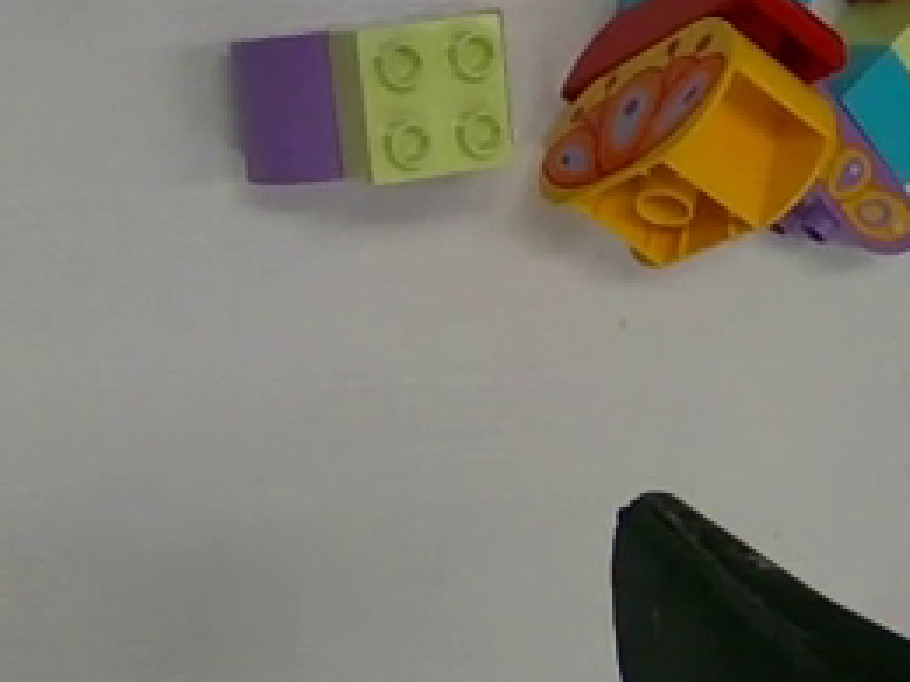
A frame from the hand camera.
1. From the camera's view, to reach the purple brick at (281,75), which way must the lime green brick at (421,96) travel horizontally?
Left.
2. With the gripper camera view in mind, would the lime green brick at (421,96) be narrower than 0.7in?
No.
